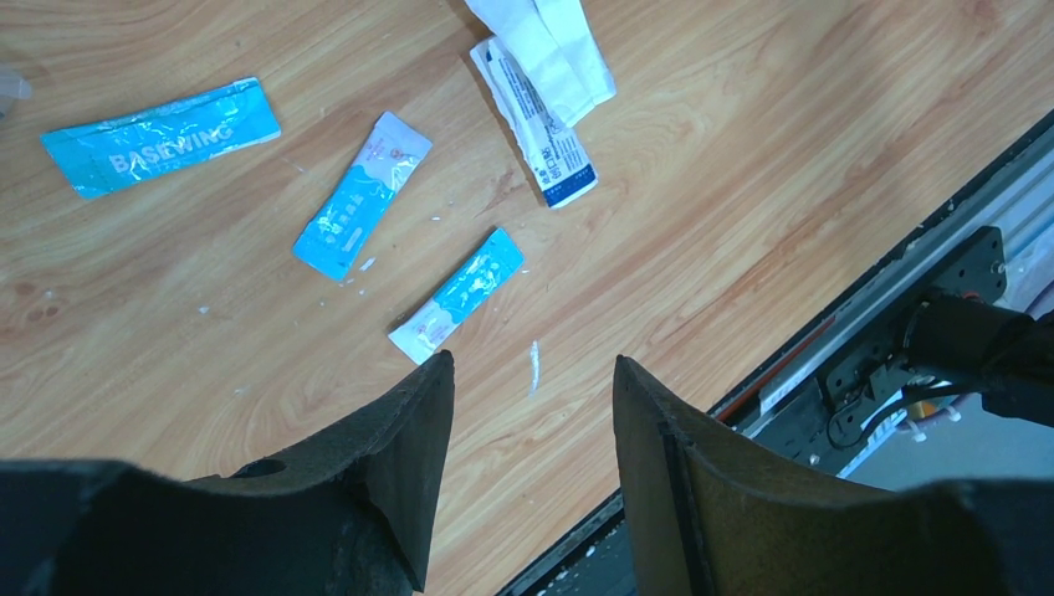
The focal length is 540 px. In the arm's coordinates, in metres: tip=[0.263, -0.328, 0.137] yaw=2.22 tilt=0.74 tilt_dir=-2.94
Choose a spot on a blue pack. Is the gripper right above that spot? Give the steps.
Blue pack: at (111, 154)
Going straight down, the gripper lands at: (435, 280)
Error right in the image: about -0.123 m
Error up in the image: about 0.057 m
Image right, in the arm's axes = (cos(yaw), sin(yaw)) = (cos(2.22), sin(2.22)) = (-0.605, 0.797)
Image up, in the arm's axes = (-sin(yaw), cos(yaw)) = (-0.797, -0.605)
Move = error right * image right + error up * image up = -0.123 * (-0.605, 0.797) + 0.057 * (-0.797, -0.605) = (0.029, -0.133) m
Target = tip + move = (0.263, -0.328) + (0.029, -0.133) = (0.292, -0.461) m
Distance to move = sqrt(0.029^2 + (-0.133)^2) = 0.136 m
Lined up (within 0.02 m)? 0.136 >= 0.02, so no
